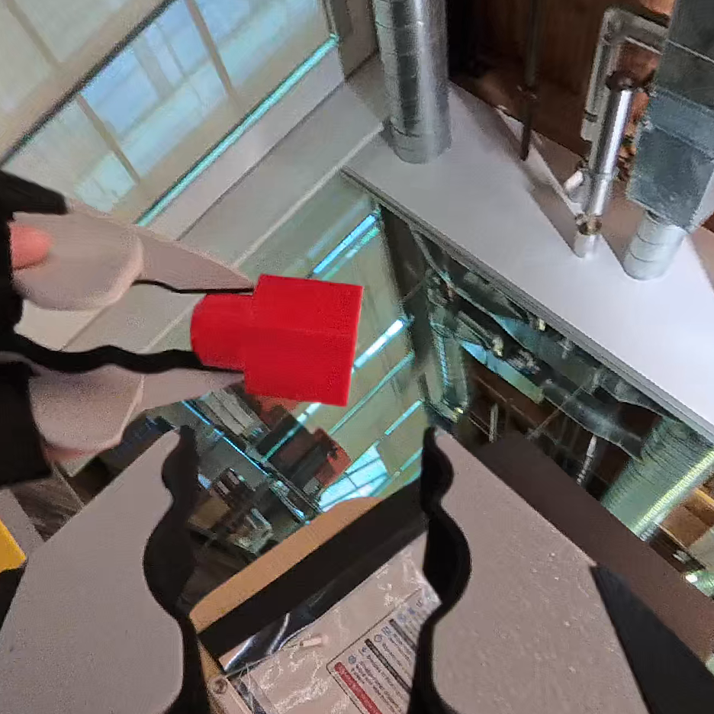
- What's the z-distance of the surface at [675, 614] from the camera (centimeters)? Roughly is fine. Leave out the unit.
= 55
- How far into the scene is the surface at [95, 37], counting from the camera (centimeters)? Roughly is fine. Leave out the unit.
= 291
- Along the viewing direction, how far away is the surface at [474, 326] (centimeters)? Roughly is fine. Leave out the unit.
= 477
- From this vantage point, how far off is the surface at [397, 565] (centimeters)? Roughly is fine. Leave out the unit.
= 52
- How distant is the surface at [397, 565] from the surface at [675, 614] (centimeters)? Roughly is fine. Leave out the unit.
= 26
